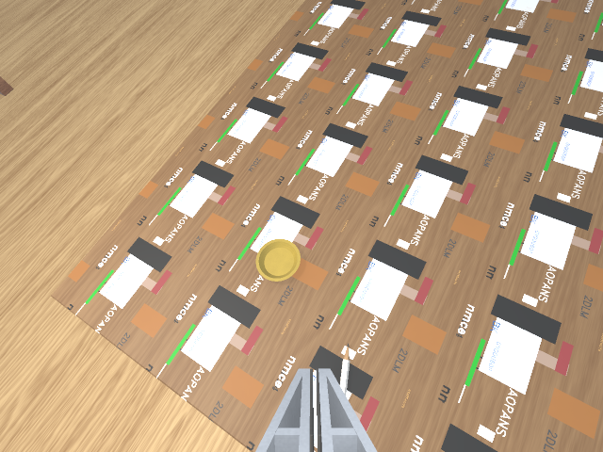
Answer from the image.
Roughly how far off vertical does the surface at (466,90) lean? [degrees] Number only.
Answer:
90
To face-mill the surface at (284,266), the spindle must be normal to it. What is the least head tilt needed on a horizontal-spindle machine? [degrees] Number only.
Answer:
90
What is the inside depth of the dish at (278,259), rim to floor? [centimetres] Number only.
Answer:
0.8
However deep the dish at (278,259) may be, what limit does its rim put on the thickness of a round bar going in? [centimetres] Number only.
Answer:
5.6
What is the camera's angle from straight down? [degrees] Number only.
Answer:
28
